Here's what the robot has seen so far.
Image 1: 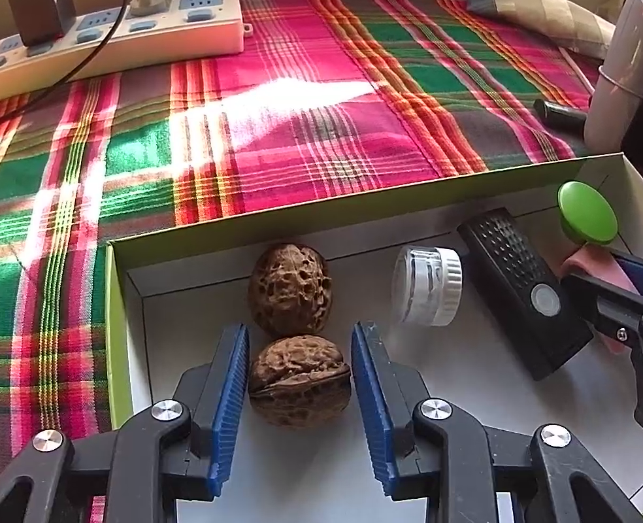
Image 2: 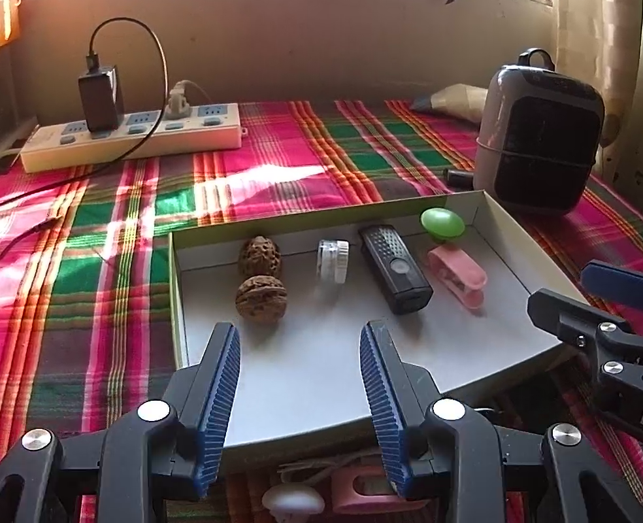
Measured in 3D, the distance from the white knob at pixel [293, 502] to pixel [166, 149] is 35.4 centimetres.
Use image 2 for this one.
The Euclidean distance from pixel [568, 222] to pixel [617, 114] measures 23.8 centimetres.
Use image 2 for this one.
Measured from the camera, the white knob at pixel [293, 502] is 13.9 centimetres away.
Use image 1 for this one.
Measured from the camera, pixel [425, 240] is 16.1 centimetres away.
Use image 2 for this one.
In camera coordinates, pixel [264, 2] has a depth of 47.7 centimetres.
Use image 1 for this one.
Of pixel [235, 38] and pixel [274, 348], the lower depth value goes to pixel [274, 348].
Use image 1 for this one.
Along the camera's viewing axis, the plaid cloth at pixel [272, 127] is 19.8 centimetres out.
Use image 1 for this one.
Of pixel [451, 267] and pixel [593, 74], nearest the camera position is pixel [451, 267].
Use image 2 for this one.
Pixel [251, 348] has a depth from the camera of 22.0 centimetres.
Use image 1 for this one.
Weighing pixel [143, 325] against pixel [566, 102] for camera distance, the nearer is pixel [143, 325].
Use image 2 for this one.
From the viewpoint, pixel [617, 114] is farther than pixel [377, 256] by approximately 16.0 centimetres.
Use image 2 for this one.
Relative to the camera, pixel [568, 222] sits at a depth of 34.4 centimetres.
